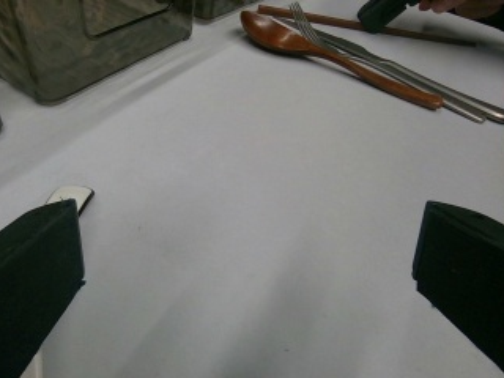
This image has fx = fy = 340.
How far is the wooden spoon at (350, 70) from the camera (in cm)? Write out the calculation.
Actual span ≈ 17.7 cm
Endpoints: (241, 20), (434, 109)
Span in the image = √((434 − 241)² + (109 − 20)²) = 213 px
Depth = focal length × actual span / span in the image = 340 × 17.7 / 213 = 28.3 cm
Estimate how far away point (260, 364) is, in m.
0.129
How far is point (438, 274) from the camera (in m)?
0.078
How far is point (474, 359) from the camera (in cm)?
14.4
